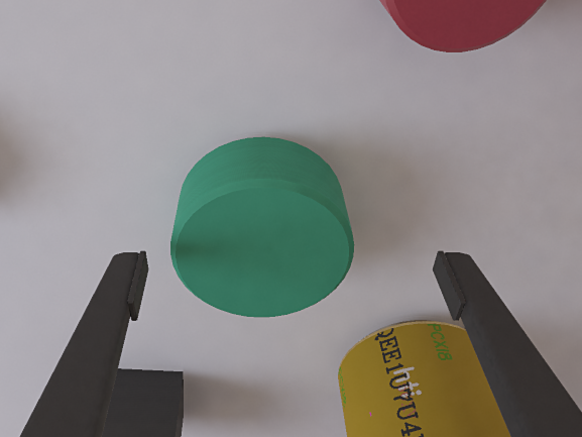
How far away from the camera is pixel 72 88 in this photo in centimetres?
12.1

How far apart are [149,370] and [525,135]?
0.482 ft

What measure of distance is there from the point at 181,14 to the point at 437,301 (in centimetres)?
12.0

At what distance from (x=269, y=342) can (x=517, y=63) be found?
0.382 feet

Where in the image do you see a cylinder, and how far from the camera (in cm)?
(261, 228), 12.3 cm

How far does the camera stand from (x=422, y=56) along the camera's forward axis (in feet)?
0.403

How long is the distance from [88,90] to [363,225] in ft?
0.276

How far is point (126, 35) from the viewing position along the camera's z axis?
11.5 cm

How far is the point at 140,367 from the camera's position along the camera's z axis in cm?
18.9

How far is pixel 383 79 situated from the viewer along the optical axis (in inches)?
4.95

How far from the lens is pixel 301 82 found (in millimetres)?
125

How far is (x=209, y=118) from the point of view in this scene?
5.07 inches

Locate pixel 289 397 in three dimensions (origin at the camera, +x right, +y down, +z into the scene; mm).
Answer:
(-1, 70, 205)

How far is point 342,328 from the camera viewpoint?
0.181 metres

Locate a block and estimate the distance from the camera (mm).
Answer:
[144,414], 176 mm

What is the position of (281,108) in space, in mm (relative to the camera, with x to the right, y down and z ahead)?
(-2, -27, 129)
